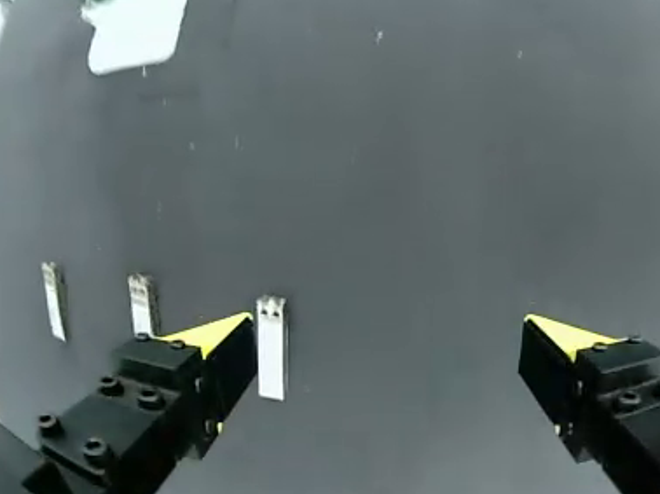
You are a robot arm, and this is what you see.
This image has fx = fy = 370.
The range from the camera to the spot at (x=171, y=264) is 0.200m.
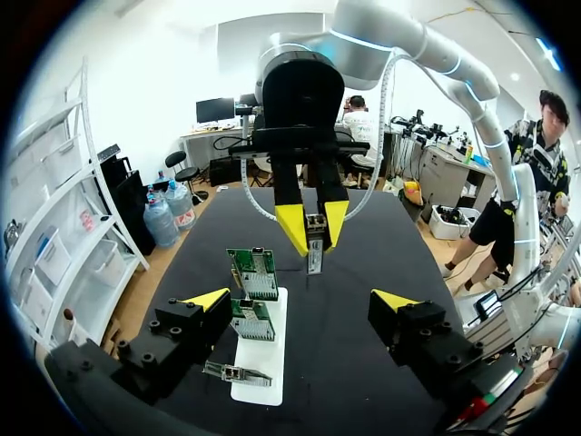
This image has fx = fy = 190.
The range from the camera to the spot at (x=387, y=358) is 0.241m.
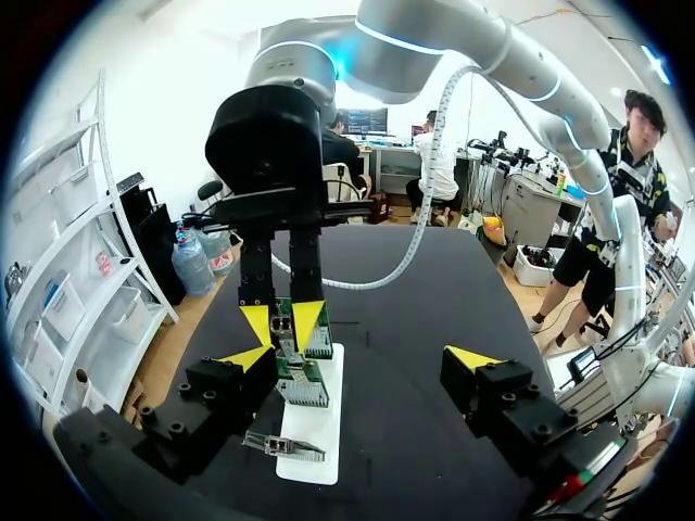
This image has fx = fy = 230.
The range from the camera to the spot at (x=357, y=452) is 0.225m.
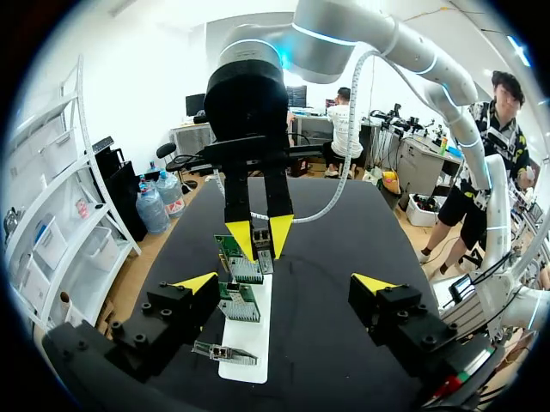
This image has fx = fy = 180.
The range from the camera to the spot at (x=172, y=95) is 1.898m.
